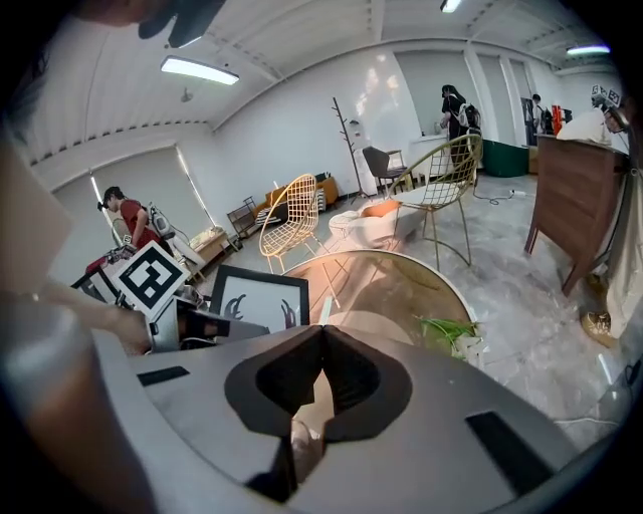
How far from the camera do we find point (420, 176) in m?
2.691

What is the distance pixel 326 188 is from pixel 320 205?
36.6cm

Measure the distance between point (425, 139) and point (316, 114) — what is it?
7.031 feet

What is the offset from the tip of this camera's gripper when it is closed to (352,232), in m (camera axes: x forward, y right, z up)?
(1.049, 0.216, 0.214)

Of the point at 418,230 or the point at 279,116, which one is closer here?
the point at 418,230

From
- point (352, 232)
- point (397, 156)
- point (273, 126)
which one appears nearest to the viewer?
point (352, 232)

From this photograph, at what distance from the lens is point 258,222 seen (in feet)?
11.238

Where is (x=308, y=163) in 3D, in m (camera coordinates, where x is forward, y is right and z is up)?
(3.161, -0.351, 2.027)

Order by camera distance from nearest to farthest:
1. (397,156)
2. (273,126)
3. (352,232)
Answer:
1. (352,232)
2. (397,156)
3. (273,126)

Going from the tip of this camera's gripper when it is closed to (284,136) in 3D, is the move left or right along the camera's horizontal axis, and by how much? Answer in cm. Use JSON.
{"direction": "left", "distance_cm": 88.2}

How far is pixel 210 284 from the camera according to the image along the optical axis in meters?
2.101

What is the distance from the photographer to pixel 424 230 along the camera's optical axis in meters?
1.210

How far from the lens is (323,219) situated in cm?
262.9

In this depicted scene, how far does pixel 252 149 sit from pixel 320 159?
1.792 meters

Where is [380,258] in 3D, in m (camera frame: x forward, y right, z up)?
(0.484, 0.181, -0.016)

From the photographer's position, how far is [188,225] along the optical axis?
2642 millimetres

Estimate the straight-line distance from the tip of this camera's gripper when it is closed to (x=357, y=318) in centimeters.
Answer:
55.1

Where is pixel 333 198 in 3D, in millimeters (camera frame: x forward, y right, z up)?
(3035, 172, 1125)

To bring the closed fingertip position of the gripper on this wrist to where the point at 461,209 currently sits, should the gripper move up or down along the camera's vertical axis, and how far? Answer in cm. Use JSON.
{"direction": "up", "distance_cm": 30.4}

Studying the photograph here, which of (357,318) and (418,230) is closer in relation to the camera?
(357,318)

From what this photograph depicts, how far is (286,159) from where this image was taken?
3208 millimetres

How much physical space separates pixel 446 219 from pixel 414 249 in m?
0.615

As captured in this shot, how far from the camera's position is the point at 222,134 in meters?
3.041

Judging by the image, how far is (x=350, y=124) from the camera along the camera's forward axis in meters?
2.347

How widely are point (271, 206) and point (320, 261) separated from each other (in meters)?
3.394

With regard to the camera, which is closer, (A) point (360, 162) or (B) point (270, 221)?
(A) point (360, 162)

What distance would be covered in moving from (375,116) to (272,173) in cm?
260.8
